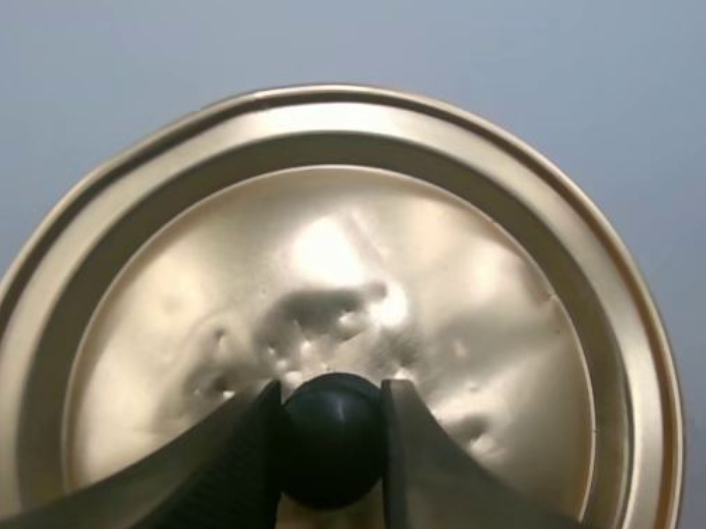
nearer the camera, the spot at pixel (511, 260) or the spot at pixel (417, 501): the spot at pixel (417, 501)
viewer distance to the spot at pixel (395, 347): 14 centimetres
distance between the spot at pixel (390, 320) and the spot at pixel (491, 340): 3 centimetres
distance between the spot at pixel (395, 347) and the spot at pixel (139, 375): 7 centimetres
